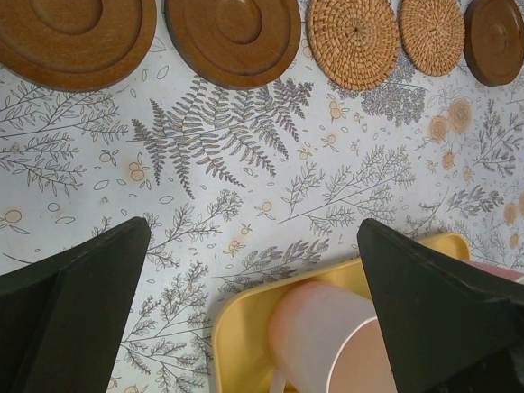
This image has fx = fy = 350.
The woven coaster at x=353, y=36 is located 24.4 centimeters from the end effector's fingertips.
Measured left/right from the fingertips, the mauve cup at x=326, y=339 sits 4.6 centimeters to the right.
The estimated depth of the mauve cup at x=326, y=339 from the camera is 22.9 centimeters.
